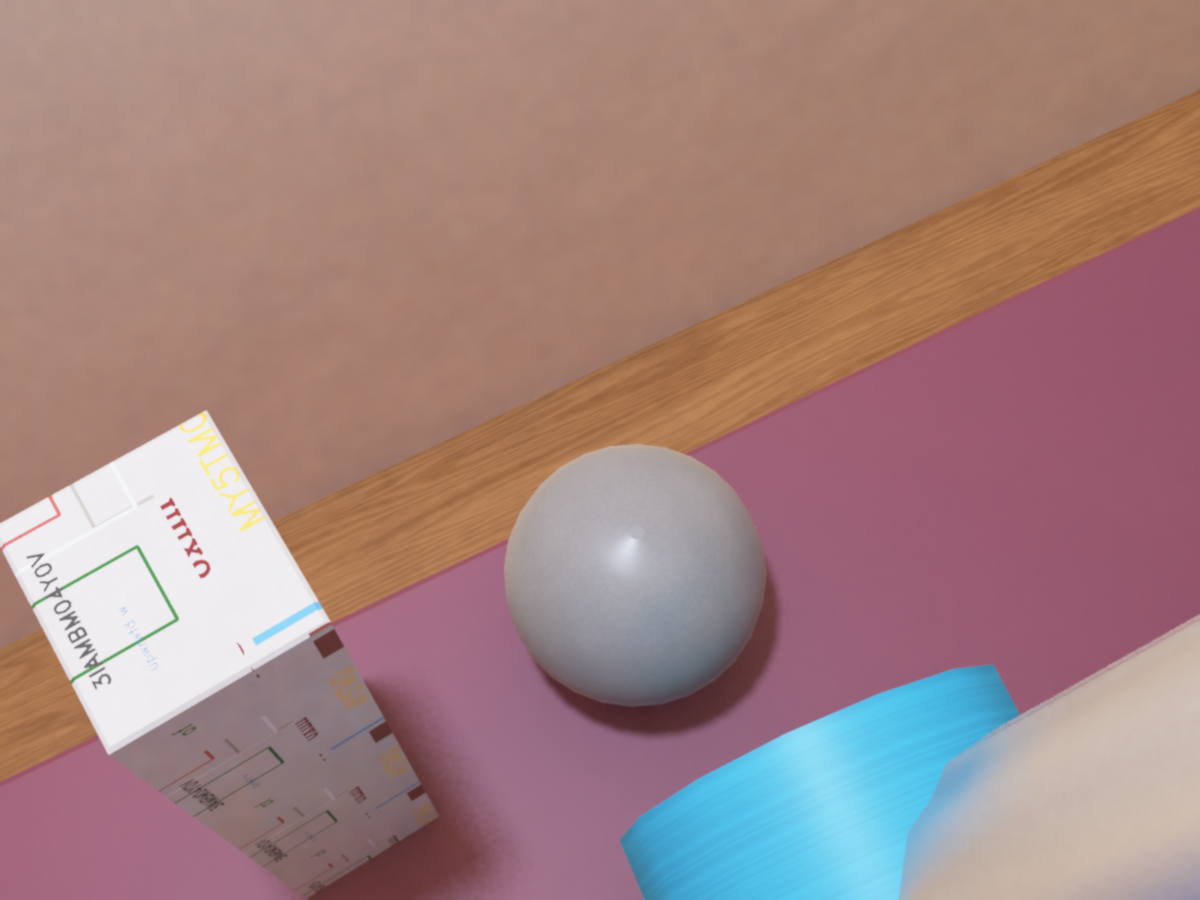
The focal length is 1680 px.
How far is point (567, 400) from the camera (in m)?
1.27
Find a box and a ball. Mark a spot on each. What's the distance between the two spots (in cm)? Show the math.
Box: pixel (214, 659), depth ≈ 26.6 cm
Ball: pixel (635, 575), depth ≈ 39.7 cm
Offset across the image ≈ 6.9 cm
Depth offset = 39.7 − 26.6 = 13.1 cm
Distance = √(offset across the image² + depth offset²) = √(6.9² + 13.1²) = 14.8 cm
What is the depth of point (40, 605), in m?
0.27
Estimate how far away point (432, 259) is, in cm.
100.7
